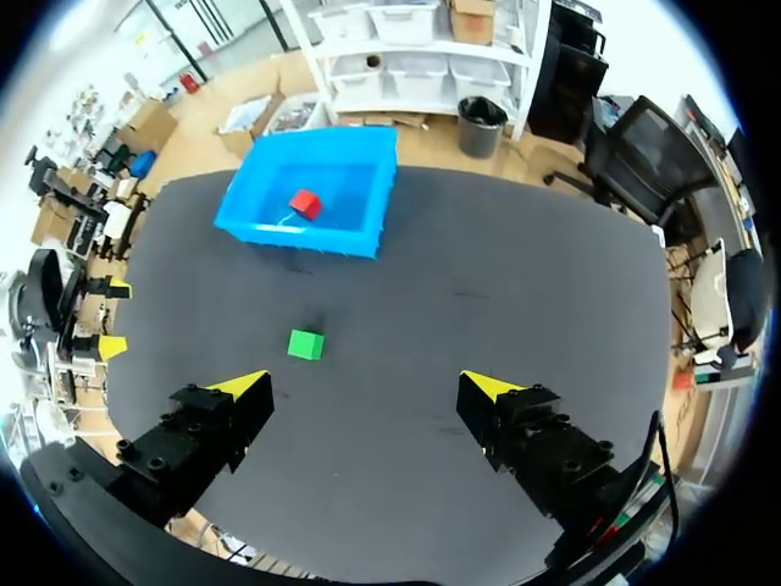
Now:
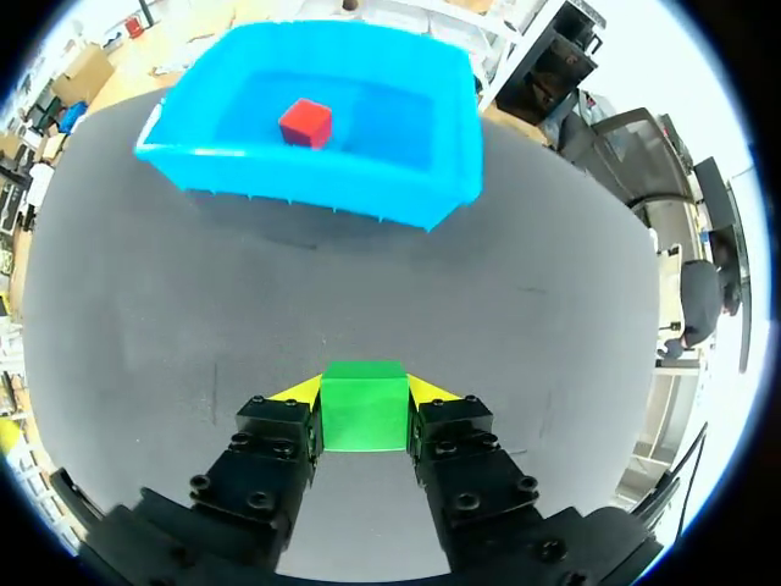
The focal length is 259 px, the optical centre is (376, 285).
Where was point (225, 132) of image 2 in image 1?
[266, 207]
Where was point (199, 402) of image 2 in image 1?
[245, 357]
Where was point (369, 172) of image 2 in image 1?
[314, 235]
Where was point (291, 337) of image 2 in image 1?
[296, 320]
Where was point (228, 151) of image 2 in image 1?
[259, 228]
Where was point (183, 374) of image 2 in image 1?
[239, 341]
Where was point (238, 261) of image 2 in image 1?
[274, 281]
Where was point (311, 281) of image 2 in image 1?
[308, 291]
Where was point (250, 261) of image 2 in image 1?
[280, 281]
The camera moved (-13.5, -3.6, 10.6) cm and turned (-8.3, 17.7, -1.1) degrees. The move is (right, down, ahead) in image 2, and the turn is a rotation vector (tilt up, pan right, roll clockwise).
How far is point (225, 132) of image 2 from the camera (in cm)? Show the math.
In image 1: (266, 207)
Lens distortion: too large to triangulate
Estimated depth ≈ 17.5 cm
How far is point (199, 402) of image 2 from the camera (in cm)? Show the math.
In image 1: (245, 357)
Lens distortion: too large to triangulate
Estimated depth ≈ 15.0 cm
